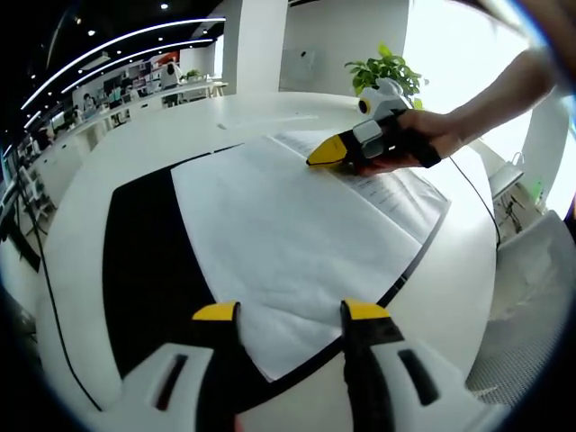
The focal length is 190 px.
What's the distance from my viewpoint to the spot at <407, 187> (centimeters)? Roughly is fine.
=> 25 centimeters
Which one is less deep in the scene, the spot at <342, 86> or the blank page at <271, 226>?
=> The blank page at <271, 226>
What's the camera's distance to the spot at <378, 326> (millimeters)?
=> 75 millimeters
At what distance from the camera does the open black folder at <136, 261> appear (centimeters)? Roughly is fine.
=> 13 centimeters
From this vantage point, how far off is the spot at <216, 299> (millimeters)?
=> 122 millimeters
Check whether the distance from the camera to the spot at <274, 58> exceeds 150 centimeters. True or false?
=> True
